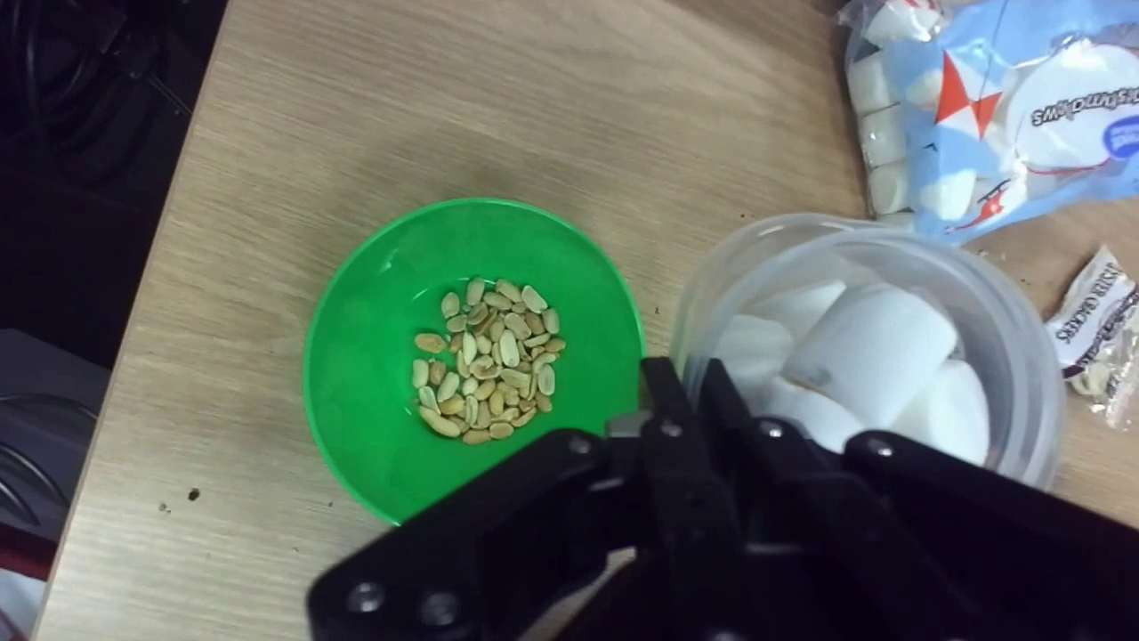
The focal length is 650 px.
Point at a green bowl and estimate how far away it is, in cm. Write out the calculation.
Position in the image: (496, 239)
Edge pixels: (306, 411), (619, 273)
Apparent span = sqrt((619 - 306)^2 + (411 - 273)^2) = 342 px
Real span: about 15.8 cm
Depth = focal length * real span / apparent span = 650 * 15.8 / 342 = 30.0 cm
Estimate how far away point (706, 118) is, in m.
0.383
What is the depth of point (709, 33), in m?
0.379
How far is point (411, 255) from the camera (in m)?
0.301
